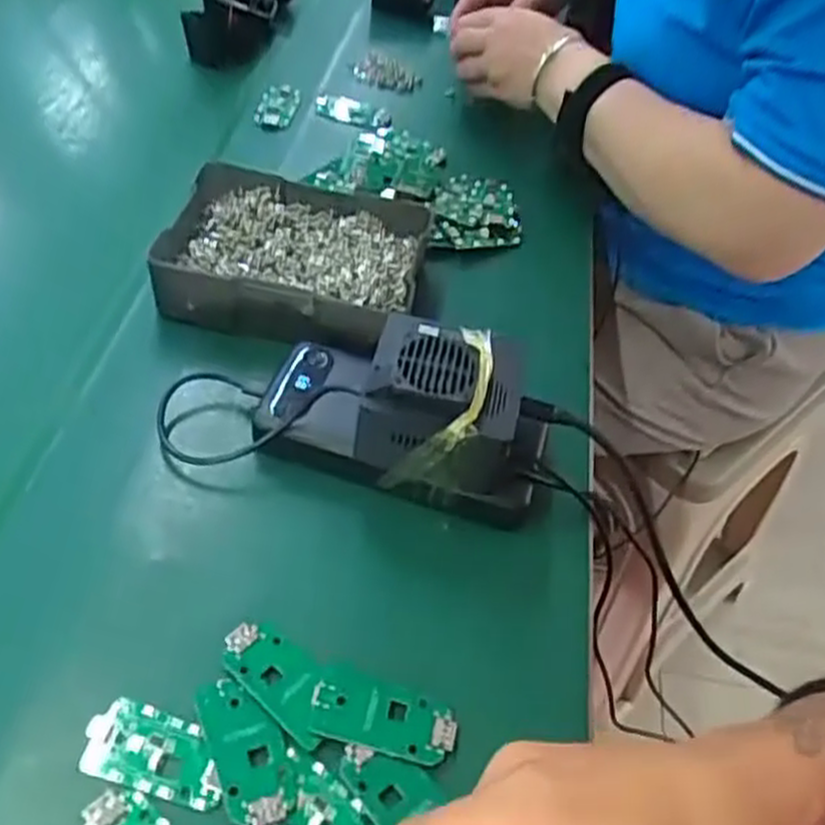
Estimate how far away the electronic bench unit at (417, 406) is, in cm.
42.1
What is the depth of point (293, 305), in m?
0.49
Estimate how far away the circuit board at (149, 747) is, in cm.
32.9
